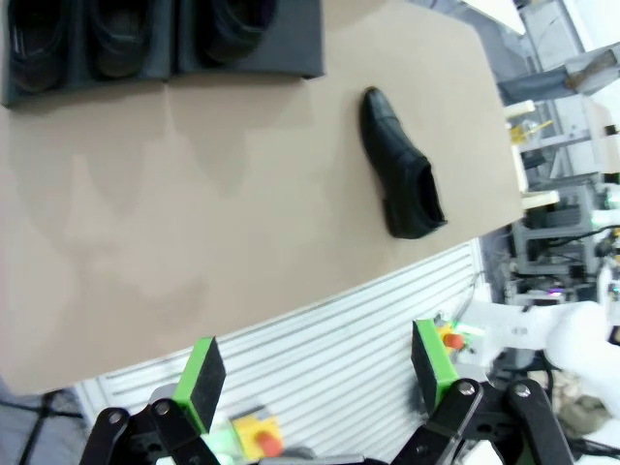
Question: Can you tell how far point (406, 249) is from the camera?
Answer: 629 mm

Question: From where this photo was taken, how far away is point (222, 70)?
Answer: 397 mm

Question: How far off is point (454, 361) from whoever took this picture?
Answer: 863 mm

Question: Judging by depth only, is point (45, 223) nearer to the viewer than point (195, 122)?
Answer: yes

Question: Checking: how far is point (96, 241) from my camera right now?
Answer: 368 mm

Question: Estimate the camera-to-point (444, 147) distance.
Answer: 705 mm

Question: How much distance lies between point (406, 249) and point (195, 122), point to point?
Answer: 419 mm

